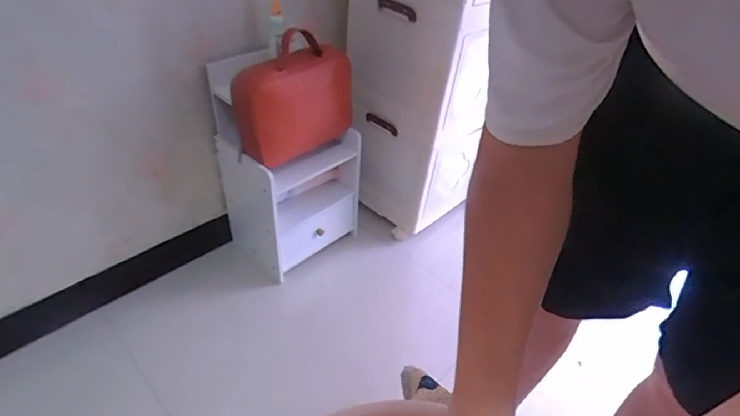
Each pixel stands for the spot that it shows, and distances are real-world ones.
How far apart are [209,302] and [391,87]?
85.0 cm

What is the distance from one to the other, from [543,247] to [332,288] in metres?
1.227

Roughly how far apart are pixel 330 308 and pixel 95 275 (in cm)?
71.8

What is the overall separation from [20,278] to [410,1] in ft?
3.940

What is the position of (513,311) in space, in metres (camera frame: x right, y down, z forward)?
(0.123, 0.089, 0.386)

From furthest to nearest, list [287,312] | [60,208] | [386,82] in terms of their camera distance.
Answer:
1. [287,312]
2. [386,82]
3. [60,208]

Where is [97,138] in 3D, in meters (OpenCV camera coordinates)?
(-0.612, -0.155, 1.006)

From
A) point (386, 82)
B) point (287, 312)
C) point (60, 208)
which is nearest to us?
point (60, 208)

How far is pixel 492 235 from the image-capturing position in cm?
40.4

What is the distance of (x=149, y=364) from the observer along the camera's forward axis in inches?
51.57

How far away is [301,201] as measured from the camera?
52.41 inches

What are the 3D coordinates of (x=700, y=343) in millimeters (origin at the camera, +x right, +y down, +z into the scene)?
(363, 149, 493)

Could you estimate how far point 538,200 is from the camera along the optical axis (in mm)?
398

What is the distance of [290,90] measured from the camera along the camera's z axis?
1124 millimetres

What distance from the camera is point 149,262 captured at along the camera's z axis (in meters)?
1.315

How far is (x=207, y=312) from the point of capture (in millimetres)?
1369

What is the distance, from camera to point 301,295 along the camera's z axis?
1.512 metres

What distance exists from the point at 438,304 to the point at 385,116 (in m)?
0.750

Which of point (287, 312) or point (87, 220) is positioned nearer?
point (87, 220)

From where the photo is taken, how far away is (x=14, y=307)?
1136 millimetres

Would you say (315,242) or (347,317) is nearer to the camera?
(315,242)

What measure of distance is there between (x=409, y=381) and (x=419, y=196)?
802 mm
